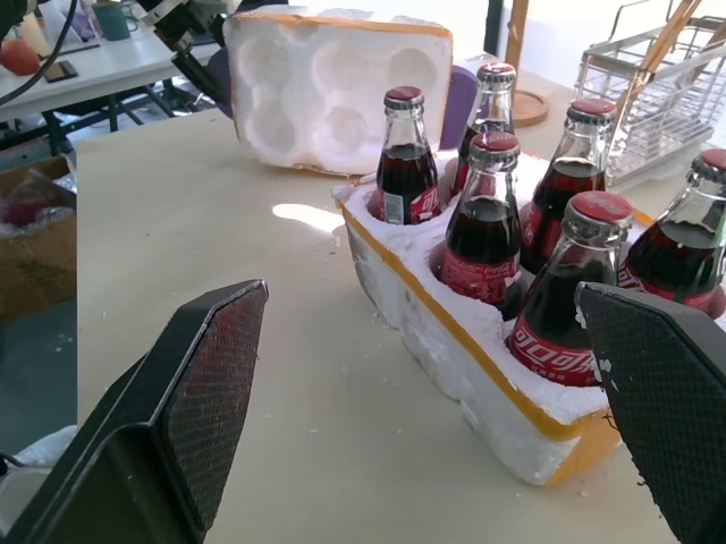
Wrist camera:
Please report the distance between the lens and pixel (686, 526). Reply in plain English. Seen from the camera, pixel (686, 526) lies at a depth of 66 millimeters.
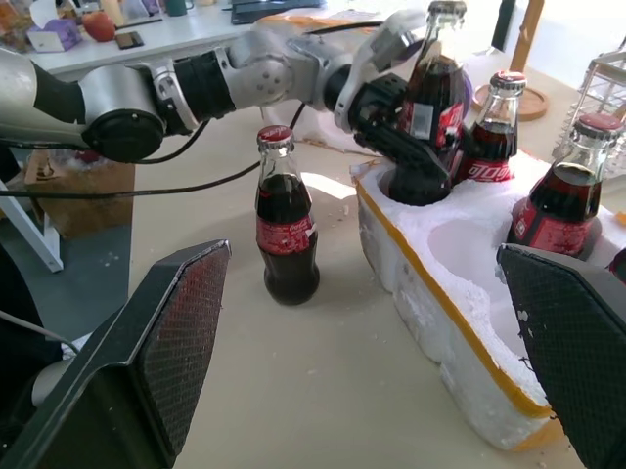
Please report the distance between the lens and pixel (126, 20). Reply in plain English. Seen from the camera, pixel (126, 20) lies at a depth of 1361 millimeters.
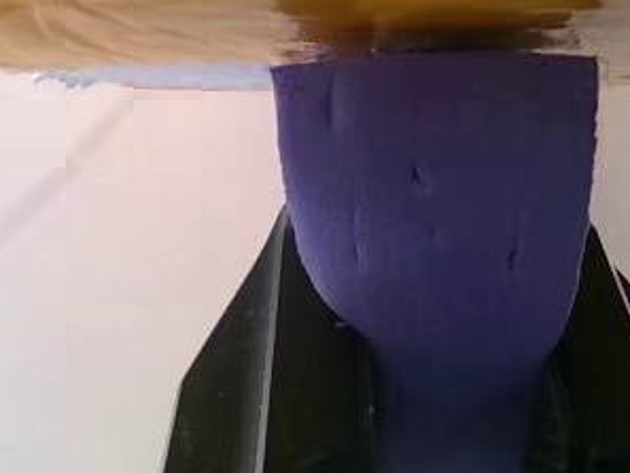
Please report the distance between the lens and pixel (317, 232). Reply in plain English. Seen from the camera, pixel (317, 232) lies at a depth of 63 millimeters.
